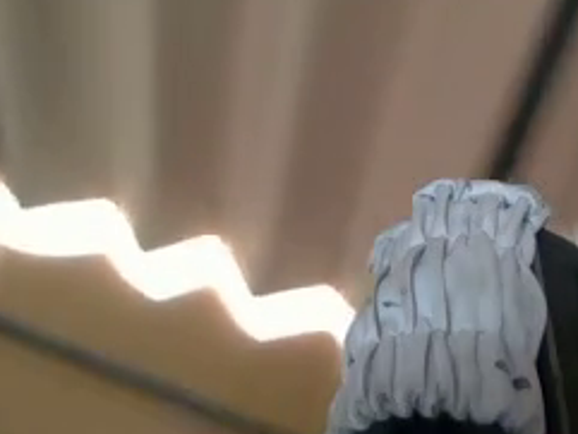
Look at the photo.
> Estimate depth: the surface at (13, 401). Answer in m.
0.940
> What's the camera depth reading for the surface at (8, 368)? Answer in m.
0.968
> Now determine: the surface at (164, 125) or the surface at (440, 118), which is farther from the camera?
surface at (164, 125)
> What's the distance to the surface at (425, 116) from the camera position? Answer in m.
0.869
